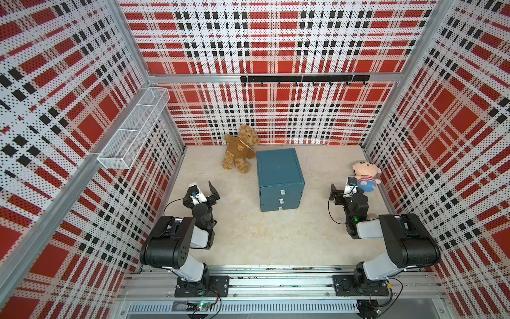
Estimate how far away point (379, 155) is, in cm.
115.6
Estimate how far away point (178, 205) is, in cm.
81.0
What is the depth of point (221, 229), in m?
0.903
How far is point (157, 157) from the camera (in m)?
1.019
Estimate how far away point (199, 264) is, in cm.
64.9
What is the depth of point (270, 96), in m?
1.028
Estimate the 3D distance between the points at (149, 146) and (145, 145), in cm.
2.5
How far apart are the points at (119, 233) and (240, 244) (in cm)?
47.1
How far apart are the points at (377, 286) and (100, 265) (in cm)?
96.0
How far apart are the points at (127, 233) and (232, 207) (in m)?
0.444
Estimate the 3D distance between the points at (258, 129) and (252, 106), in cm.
17.4
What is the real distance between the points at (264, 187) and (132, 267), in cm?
65.3
